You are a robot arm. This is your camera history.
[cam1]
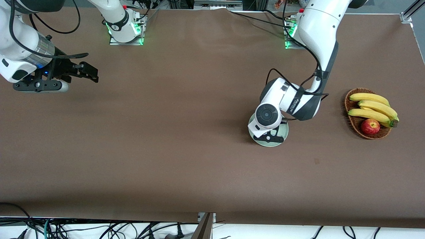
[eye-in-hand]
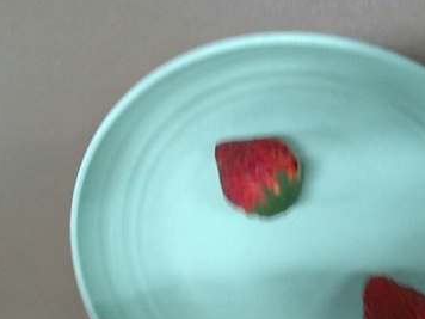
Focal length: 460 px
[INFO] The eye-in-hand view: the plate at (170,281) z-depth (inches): 8.8
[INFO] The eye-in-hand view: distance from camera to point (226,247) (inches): 8.3
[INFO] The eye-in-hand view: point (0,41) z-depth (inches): 8.9
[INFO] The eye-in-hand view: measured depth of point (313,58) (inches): 6.6
